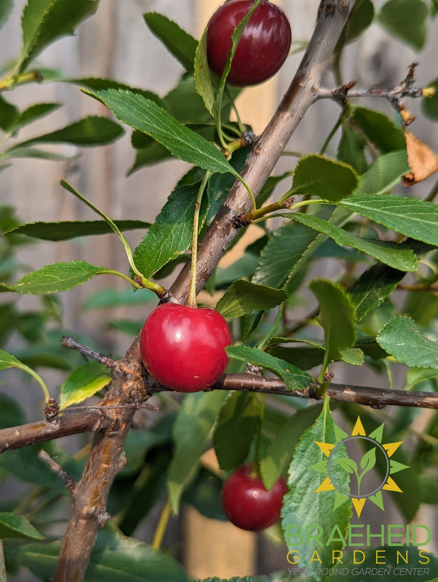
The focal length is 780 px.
**Question:** Depth estimate for the ripe cherry @ <184, 346>, please. Use a full sentence.
**Answer:** Looking through the camera, the ripe cherry @ <184, 346> is about 164 mm away.

**Question:** In the actual world, the twig @ <88, 352> is how far from the cherry stem @ <195, 243>? Use a full sentence.
**Answer:** Measured point to point, the twig @ <88, 352> and the cherry stem @ <195, 243> are 36 mm apart.

**Question:** What's the camera depth reading for the shaded leaf @ <165, 130>? Use a full sentence.
**Answer:** The range from the camera to the shaded leaf @ <165, 130> is 167 mm.

**Question:** Tell me how far into the scene the green leaf @ <313, 501> sits, measured from the camera. Use a full sentence.
**Answer:** Measured from the camera, the green leaf @ <313, 501> is 170 mm away.

**Question:** Can you tell how far the twig @ <88, 352> is from the camera? Use a full sentence.
**Answer:** The estimated depth of the twig @ <88, 352> from the camera is 180 mm.

**Question:** i need the depth for the cherry stem @ <195, 243>
Use a full sentence.
**Answer:** The cherry stem @ <195, 243> sits 176 mm from the camera.

**Question:** What's the depth to the spot at <187, 430>? Use a full sentence.
**Answer:** The range from the camera to the spot at <187, 430> is 254 mm.

